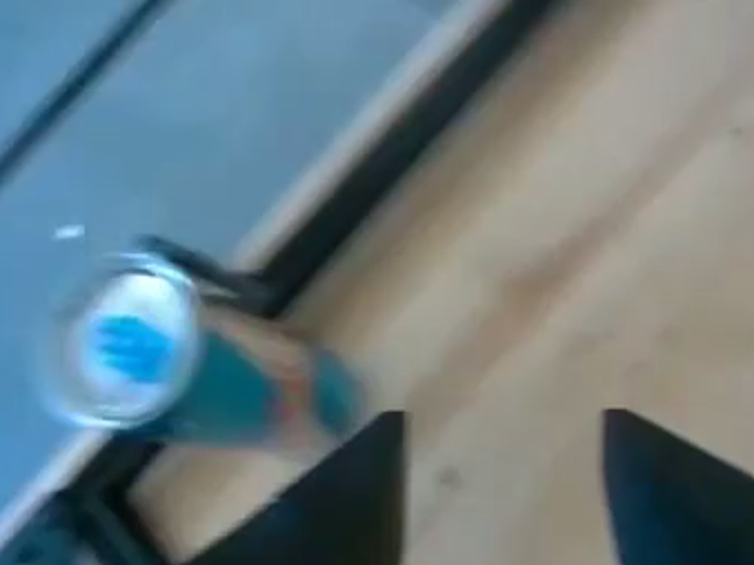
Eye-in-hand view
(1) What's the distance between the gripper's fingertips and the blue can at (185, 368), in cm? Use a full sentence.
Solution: The gap between the jaw tips and the blue can at (185, 368) is about 12.5 cm.
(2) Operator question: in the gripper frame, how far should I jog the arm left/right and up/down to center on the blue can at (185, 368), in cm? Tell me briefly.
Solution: Shift 8.3 cm left and 2.6 cm down.
